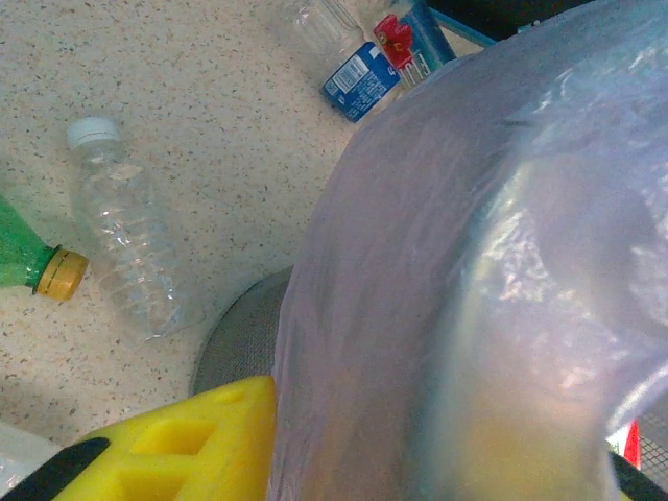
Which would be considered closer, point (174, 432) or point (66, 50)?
point (174, 432)

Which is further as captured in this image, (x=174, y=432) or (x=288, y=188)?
(x=288, y=188)

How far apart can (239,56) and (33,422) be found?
12.70 inches

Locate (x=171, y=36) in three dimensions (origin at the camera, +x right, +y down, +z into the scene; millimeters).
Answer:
(-137, -180, 339)

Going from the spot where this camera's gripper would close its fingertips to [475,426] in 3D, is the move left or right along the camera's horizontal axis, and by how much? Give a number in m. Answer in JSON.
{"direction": "right", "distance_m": 0.017}

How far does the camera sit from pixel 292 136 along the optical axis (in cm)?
38.0

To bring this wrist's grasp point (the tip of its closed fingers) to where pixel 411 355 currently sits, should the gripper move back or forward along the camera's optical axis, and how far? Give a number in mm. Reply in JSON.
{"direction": "back", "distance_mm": 37}

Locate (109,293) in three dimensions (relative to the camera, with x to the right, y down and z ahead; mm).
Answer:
(-150, 29, 269)

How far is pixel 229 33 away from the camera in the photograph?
36.7 cm

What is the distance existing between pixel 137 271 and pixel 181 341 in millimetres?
60

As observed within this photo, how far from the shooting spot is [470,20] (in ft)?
1.84

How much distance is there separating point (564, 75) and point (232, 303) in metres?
0.29

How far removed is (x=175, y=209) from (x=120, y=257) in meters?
0.06

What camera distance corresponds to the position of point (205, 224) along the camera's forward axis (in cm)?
32.4

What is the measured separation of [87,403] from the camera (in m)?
0.26

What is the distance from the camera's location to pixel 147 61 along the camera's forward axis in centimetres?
32.6

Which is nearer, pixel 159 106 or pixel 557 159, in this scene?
pixel 557 159

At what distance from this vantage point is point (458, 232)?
5.8 cm

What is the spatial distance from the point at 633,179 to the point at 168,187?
0.31 meters

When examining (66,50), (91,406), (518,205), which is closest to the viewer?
(518,205)

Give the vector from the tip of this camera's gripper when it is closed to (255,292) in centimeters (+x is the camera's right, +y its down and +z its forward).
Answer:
(-6.2, -0.1, 22.1)

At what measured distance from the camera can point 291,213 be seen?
0.36 m

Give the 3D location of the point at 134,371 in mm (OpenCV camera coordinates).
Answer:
(-139, 84, 280)

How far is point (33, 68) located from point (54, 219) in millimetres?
111

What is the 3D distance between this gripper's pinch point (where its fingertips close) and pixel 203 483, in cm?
4.4

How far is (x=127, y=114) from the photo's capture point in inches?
12.22

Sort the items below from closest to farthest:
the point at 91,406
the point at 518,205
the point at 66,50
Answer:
1. the point at 518,205
2. the point at 91,406
3. the point at 66,50
